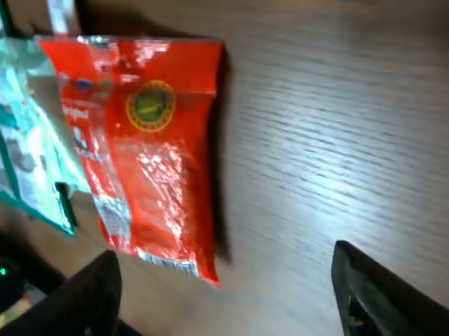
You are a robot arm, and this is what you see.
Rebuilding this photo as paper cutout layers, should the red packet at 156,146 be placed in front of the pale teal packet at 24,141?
Yes
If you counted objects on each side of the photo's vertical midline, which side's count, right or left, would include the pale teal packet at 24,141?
Left
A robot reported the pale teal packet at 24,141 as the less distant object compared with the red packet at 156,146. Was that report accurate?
No
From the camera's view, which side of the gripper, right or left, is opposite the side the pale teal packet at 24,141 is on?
Right
